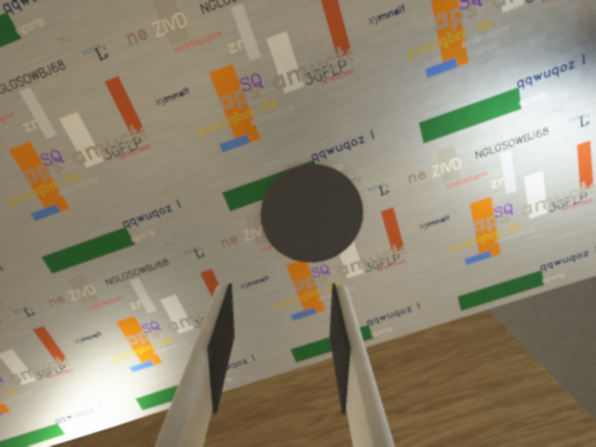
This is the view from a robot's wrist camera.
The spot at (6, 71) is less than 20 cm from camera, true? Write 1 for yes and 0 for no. 0
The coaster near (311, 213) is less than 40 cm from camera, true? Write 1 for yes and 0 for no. 1
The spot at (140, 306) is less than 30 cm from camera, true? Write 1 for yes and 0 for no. 0
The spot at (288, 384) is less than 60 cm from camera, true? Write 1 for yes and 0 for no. 0
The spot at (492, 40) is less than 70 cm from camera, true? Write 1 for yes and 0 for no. 1
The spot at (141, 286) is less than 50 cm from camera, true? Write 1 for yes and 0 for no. 1
